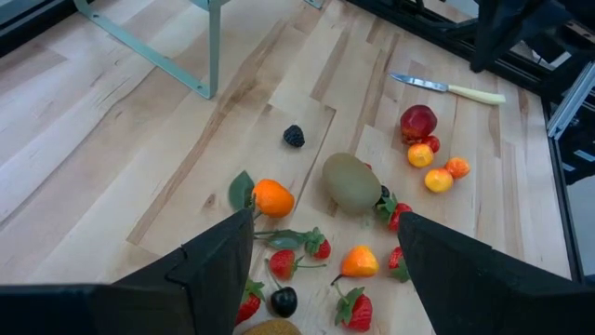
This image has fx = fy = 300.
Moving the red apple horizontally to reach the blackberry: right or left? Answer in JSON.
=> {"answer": "left"}
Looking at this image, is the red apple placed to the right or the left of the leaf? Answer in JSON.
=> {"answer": "right"}
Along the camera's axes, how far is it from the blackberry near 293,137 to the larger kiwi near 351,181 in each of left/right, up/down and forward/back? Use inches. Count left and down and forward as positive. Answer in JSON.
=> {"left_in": -2.5, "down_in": 2.0, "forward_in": -1.5}
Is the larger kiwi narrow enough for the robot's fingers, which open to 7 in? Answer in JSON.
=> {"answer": true}
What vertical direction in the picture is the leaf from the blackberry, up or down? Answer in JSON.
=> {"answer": "down"}
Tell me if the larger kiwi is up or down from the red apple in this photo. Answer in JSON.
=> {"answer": "down"}
